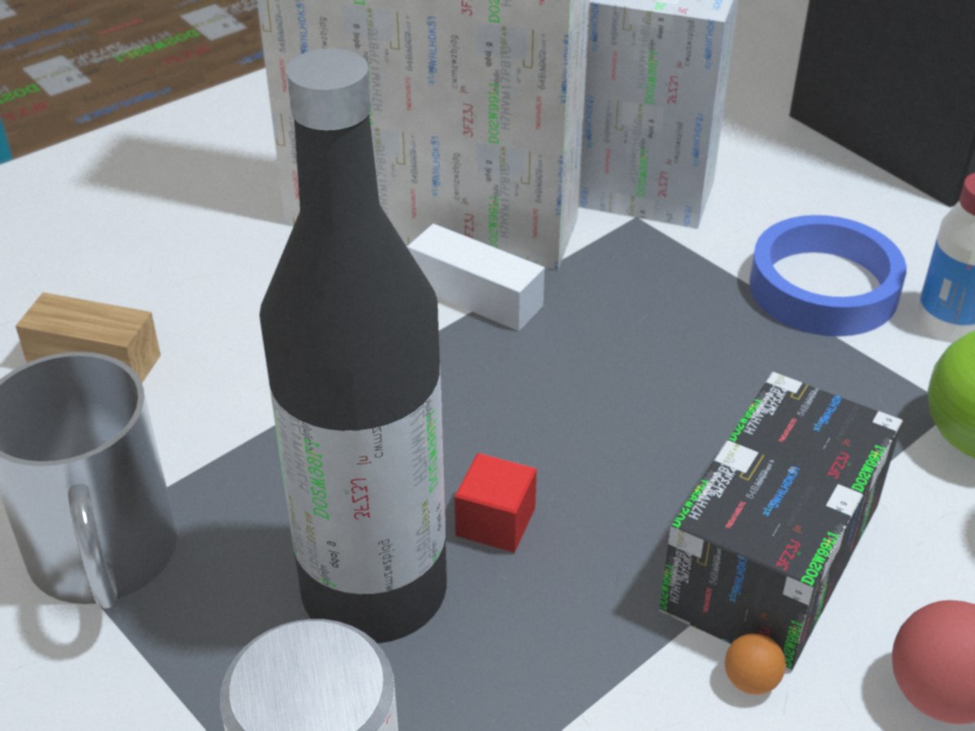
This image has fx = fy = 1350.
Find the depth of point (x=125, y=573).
approximately 68.4 centimetres
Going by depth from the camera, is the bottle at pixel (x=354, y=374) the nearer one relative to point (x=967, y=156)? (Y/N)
Y
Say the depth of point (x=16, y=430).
approximately 68.3 centimetres
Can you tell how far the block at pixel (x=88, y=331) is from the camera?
approximately 79.5 centimetres
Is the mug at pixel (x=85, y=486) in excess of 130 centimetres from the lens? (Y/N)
N
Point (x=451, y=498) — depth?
approximately 74.4 centimetres
